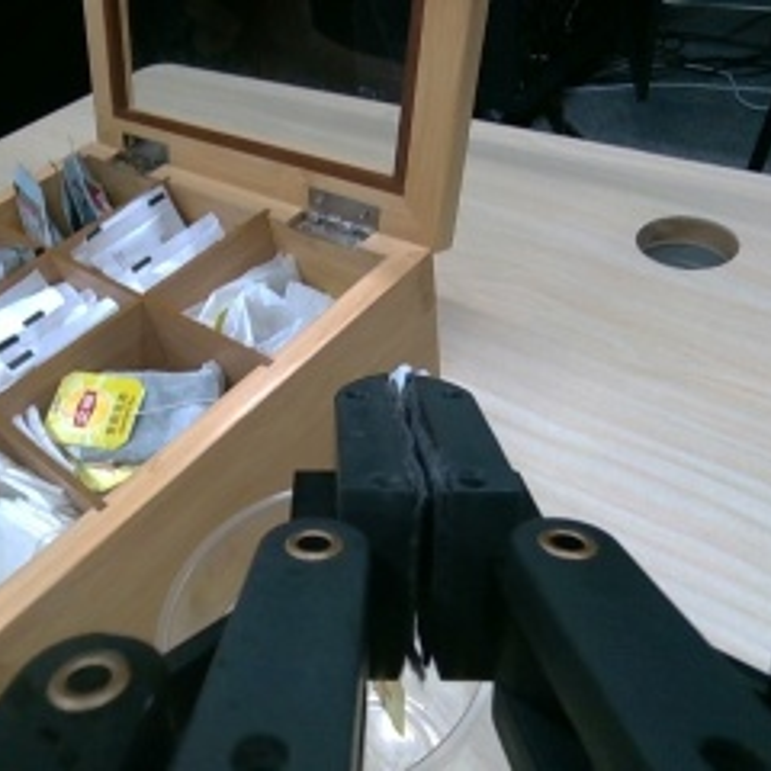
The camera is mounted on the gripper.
[INFO] the lid camera range (cm): 30.0
[INFO] the small metal hinge located at (338, 216) or the yellow packet located at (97, 399) farther away: small metal hinge
[INFO] estimated width of the yellow packet located at (97, 399) (cm): 3.1
